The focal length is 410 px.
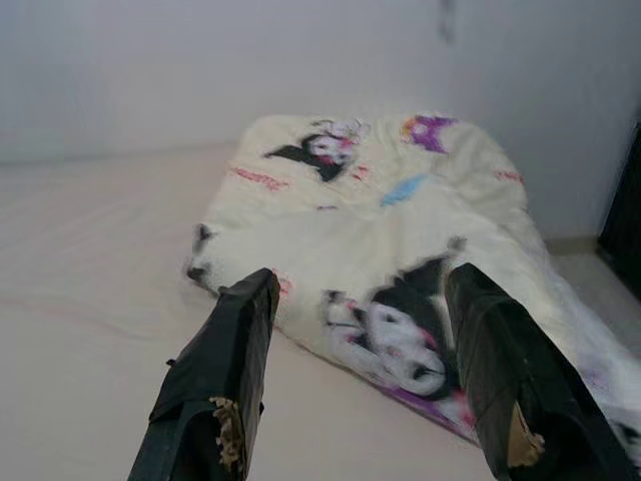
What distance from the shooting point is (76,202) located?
3.129ft

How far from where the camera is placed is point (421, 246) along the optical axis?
0.513m

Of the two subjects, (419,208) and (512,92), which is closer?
(419,208)

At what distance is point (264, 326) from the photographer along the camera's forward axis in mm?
92

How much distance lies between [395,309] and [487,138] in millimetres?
572

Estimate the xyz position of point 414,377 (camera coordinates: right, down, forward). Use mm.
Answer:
(99, 151, 425)

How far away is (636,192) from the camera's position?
1.031 metres

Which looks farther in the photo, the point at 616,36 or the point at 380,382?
the point at 616,36

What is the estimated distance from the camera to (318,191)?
0.791 m

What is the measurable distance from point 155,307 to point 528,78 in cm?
97.1

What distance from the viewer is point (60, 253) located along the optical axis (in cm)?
82.0

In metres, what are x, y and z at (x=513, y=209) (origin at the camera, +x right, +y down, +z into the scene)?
(0.348, -0.043, 0.726)

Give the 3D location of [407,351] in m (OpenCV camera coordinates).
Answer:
(0.092, 0.124, 0.427)

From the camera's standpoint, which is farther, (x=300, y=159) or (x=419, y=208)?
(x=300, y=159)

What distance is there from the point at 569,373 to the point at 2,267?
1013 millimetres

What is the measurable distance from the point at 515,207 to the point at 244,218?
1.606 ft

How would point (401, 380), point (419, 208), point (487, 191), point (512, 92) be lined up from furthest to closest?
1. point (512, 92)
2. point (487, 191)
3. point (419, 208)
4. point (401, 380)

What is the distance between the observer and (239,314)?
7.9 cm

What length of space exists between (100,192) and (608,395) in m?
1.032

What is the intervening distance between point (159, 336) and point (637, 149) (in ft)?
3.844

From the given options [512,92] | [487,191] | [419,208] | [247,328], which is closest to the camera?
[247,328]

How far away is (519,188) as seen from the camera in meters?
0.769

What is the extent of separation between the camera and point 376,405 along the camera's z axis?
0.468 metres
